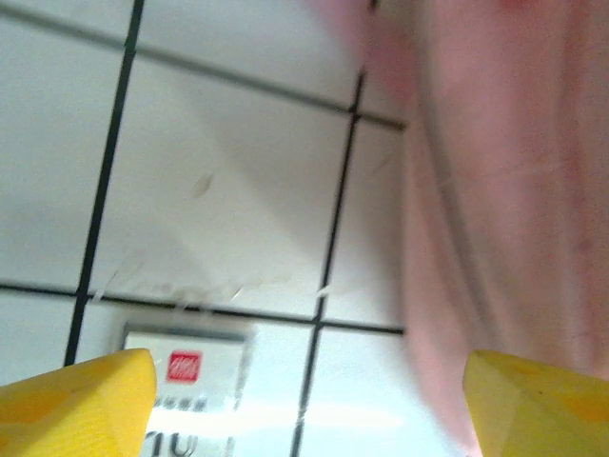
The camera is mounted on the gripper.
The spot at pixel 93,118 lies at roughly 5.8 inches from the camera.
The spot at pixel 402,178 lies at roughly 7.3 inches from the camera.
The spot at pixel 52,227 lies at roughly 5.6 inches from the camera.
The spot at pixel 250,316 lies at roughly 6.5 inches from the camera.
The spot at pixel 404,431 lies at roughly 7.5 inches from the camera.
